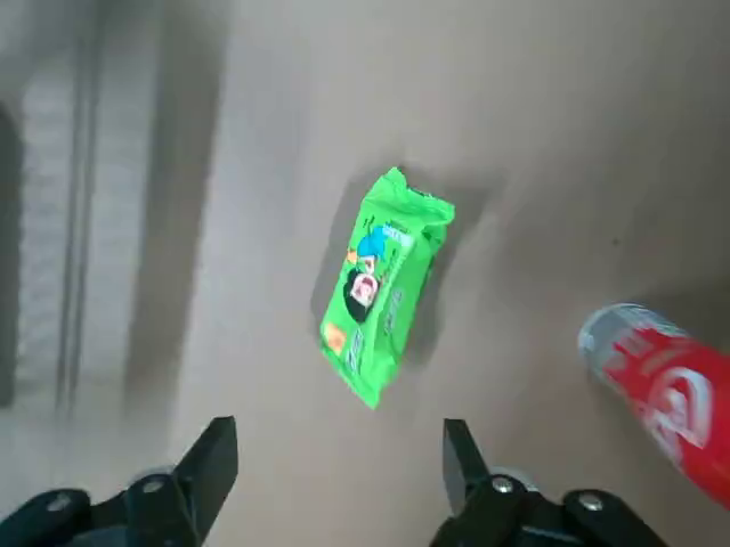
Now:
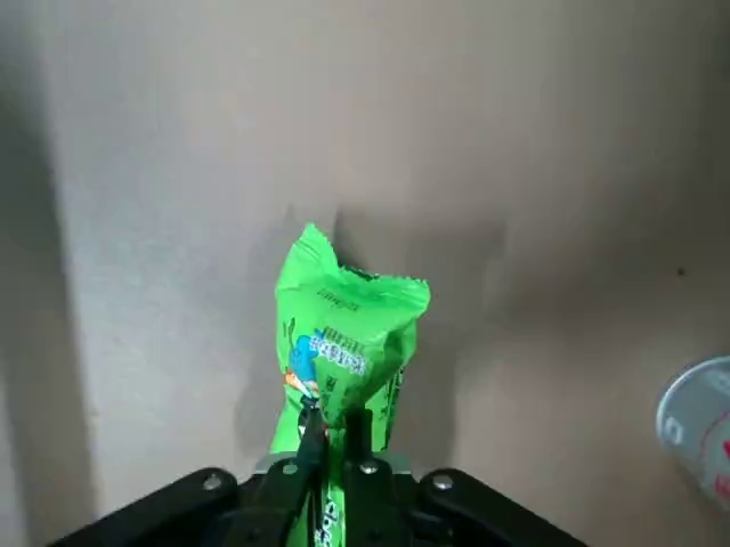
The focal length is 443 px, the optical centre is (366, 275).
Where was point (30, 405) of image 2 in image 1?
[157, 255]
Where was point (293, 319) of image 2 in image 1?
[373, 216]
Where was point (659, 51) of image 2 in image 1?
[627, 97]
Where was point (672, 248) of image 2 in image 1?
[612, 225]
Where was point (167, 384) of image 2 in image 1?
[259, 257]
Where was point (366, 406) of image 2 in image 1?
[406, 278]
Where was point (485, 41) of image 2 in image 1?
[522, 67]
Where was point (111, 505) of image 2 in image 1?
[196, 338]
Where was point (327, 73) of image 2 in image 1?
[418, 67]
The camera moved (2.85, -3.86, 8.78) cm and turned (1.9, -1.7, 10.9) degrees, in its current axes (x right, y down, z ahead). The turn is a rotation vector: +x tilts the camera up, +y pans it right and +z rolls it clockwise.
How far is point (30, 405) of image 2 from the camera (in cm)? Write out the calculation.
In image 1: (157, 255)
Lens distortion: small
Corrected for the turn = (157, 255) rotated by (-1.9, 1.7, -10.9) degrees = (174, 308)
Parallax in x = 174 - 30 = 144 px
Pixels from centre = 174 - 366 = -192 px
Depth = (focal length * move right - pixels from centre * move ahead) / parallax = (443 * 2.85 - (-192) * 8.78) / 144 = (1262.55 - (-1685.76)) / 144 = 2948.31 / 144 = 20.5 cm
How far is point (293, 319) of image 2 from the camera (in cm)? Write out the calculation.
In image 1: (373, 216)
Lens distortion: small
Corrected for the turn = (373, 216) rotated by (-1.9, 1.7, -10.9) degrees = (376, 229)
Parallax in y = 229 - 319 = -90 px
Pixels from centre = 229 - 275 = -46 px
Depth = (focal length * move down - pixels from centre * move ahead) / parallax = (443 * (-3.86) - (-46) * 8.78) / (-90) = (-1709.98 - (-403.88)) / (-90) = -1306.1 / (-90) = 14.5 cm
